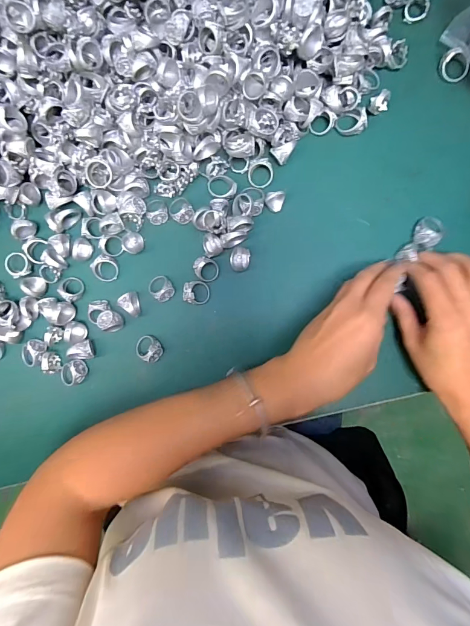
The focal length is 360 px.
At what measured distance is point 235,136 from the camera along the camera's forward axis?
358mm

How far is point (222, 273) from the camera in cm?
37.2

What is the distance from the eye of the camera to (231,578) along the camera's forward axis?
0.652ft

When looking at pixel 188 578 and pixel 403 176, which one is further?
pixel 403 176

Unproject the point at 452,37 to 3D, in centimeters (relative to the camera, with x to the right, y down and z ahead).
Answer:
(21.4, -27.7, 36.8)

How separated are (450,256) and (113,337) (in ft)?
1.094

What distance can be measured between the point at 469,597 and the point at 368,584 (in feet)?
0.197

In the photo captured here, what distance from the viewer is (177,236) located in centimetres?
37.5

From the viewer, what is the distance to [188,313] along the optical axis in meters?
0.376

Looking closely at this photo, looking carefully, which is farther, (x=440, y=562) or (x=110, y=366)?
(x=110, y=366)

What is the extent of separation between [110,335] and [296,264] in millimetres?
211

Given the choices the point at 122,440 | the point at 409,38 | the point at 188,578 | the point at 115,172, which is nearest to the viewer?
the point at 188,578

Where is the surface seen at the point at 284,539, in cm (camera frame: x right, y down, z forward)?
(2.6, 12.9, 21.8)

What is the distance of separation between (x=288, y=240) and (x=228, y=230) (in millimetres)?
66

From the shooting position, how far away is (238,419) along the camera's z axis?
0.942 feet

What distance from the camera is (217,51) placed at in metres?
0.317

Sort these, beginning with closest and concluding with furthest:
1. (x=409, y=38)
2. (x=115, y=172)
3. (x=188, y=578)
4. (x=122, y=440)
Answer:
(x=188, y=578) < (x=122, y=440) < (x=115, y=172) < (x=409, y=38)

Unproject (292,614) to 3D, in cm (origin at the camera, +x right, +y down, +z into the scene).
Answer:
(2.7, 14.7, 18.9)

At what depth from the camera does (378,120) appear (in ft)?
1.227

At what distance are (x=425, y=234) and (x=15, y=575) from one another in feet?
1.375

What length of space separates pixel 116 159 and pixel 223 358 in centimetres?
23.2

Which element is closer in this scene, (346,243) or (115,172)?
(115,172)

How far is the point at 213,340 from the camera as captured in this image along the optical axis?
1.248 ft
